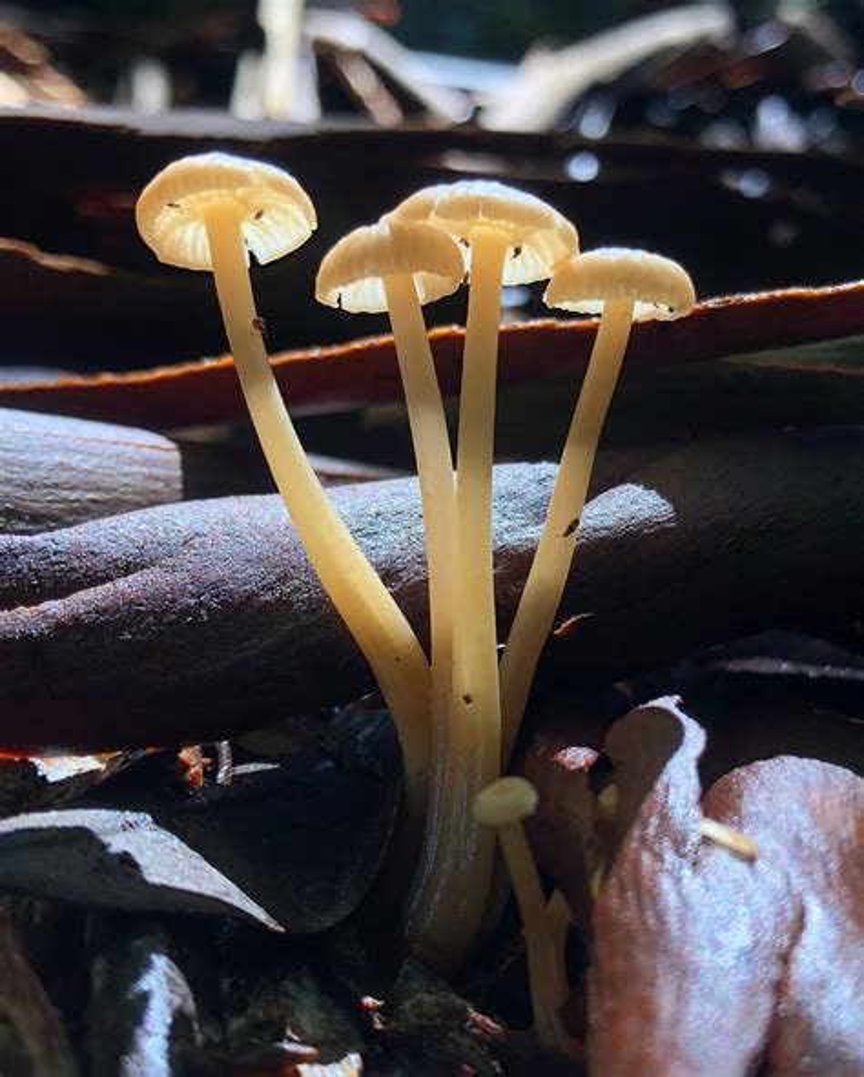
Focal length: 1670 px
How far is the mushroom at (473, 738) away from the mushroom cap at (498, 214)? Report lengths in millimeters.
roughly 43 millimeters

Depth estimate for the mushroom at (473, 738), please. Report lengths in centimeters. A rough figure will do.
roughly 14 centimeters

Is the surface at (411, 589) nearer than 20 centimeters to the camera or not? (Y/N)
Y

